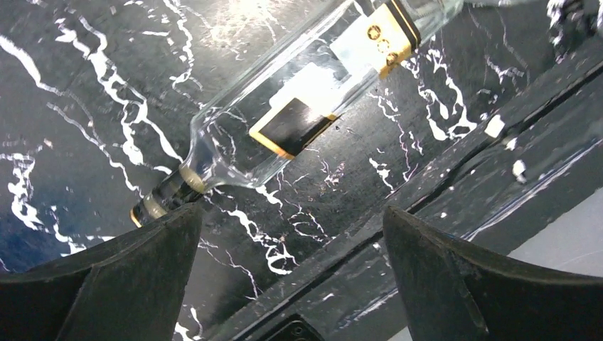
Q: What's the camera's distance to the spot at 407,304 in cm? A rough figure will do.
A: 12 cm
Q: From where this photo was taken, how far away is the spot at 252,67 in cm? A rough figure will do.
A: 25 cm
Q: More than 10 cm between the camera and the spot at 303,118?
A: yes
Q: What depth would a depth sensor at the camera report for the spot at 474,114 in cm? A rough figure will do.
A: 29 cm
Q: depth from camera for the spot at 134,80
Answer in cm. A rough figure will do.
A: 24 cm
Q: How far does the spot at 588,231 lie from the point of view of this shot in cm? A rough figure will do.
A: 35 cm
Q: what depth is the spot at 267,207 at
Answer in cm. A rough figure will do.
A: 29 cm
Q: The spot at 252,67 and the spot at 474,114: distance in cm? A rough figure will do.
A: 21 cm
